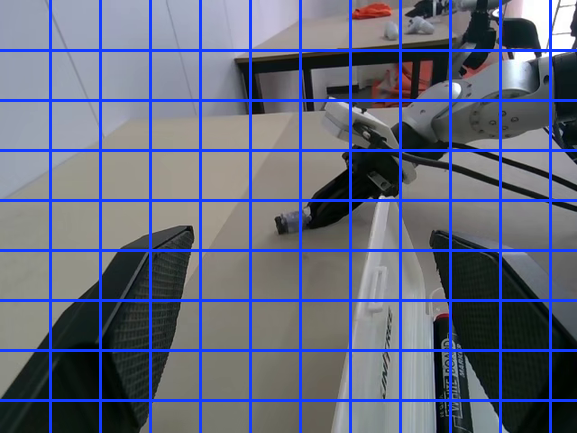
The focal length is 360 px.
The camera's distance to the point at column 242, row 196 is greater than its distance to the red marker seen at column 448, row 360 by 9.4 inches.
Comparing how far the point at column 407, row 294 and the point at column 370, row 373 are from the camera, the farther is the point at column 407, row 294.
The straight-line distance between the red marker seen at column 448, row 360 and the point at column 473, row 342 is 6.0 inches.
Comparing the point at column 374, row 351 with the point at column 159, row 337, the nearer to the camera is the point at column 159, row 337.
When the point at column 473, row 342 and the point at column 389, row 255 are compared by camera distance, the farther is the point at column 389, row 255.
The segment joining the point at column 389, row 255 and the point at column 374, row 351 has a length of 2.8 inches.
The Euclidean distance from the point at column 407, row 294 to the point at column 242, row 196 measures 10.3 inches.
